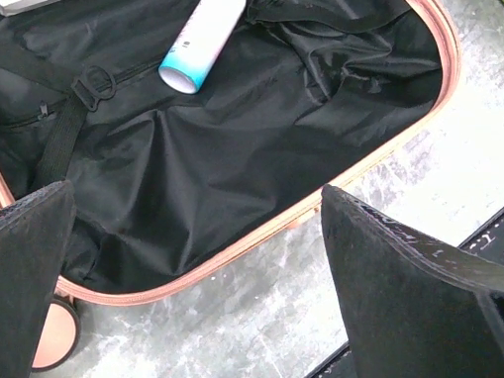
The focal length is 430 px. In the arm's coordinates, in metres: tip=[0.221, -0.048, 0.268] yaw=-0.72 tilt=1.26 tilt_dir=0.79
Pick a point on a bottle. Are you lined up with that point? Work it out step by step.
Bottle: at (209, 27)
Where the gripper would land if lowered vertically: (157, 256)
Offset right in the picture ≈ 0.039 m
Offset up in the picture ≈ 0.227 m
Picture right, in the arm's axes = (cos(yaw), sin(yaw)) = (cos(-0.72), sin(-0.72)) = (0.752, -0.659)
Picture up, in the arm's axes = (-sin(yaw), cos(yaw)) = (0.659, 0.752)
Move = offset right × picture right + offset up × picture up = 0.039 × (0.752, -0.659) + 0.227 × (0.659, 0.752) = (0.179, 0.145) m
New position = tip + move = (0.221, -0.048) + (0.179, 0.145) = (0.400, 0.097) m
Distance to move = √(0.179² + 0.145²) = 0.230 m
Lined up (within 0.02 m)? 0.230 ≥ 0.02, so no
